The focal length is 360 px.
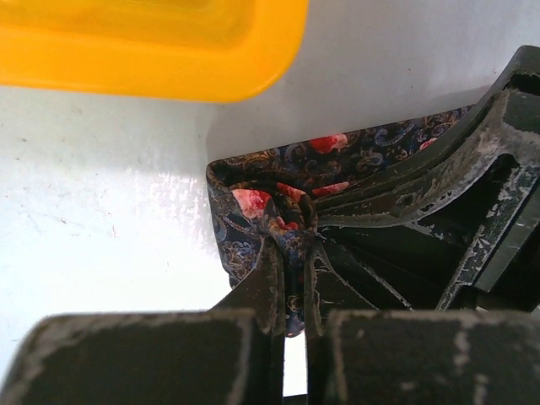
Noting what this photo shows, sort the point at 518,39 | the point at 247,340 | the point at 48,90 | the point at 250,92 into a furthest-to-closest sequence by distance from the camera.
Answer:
the point at 518,39
the point at 48,90
the point at 250,92
the point at 247,340

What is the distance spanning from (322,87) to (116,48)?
95mm

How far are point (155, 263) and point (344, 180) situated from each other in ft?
0.33

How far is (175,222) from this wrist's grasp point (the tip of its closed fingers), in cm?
6.0

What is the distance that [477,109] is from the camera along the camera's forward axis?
0.11m

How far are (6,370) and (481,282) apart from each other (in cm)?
22.4

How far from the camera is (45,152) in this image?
0.14 m

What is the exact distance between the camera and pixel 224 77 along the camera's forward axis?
3.29 inches

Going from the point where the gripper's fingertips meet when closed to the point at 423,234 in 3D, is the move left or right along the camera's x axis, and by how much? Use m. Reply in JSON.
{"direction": "right", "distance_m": 0.038}

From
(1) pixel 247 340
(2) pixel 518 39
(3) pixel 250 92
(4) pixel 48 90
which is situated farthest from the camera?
(2) pixel 518 39

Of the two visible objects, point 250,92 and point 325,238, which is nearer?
point 250,92

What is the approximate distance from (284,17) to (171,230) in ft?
0.39

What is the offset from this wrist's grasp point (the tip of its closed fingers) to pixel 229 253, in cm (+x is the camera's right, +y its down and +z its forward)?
(-3.0, 0.5, 1.6)

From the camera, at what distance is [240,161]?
15.9cm

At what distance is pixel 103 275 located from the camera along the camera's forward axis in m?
0.18

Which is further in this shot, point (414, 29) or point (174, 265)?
point (174, 265)

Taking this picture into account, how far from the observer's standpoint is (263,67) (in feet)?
0.28

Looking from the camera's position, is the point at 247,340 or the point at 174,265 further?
the point at 174,265

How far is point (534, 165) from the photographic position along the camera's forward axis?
0.07 metres

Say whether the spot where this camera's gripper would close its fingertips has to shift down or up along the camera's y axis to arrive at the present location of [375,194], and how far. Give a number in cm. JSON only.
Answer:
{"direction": "up", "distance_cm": 2.1}

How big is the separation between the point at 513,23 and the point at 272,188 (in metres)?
0.13

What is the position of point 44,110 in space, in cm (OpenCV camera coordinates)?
(-8.1, -3.3, 13.8)

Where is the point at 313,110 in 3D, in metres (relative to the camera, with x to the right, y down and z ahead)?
(0.019, -0.040, 0.158)

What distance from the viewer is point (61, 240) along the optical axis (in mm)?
165

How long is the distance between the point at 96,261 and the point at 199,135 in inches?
3.04

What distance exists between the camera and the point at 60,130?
0.467 feet

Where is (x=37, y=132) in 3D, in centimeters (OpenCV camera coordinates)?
(-8.5, -2.6, 14.1)
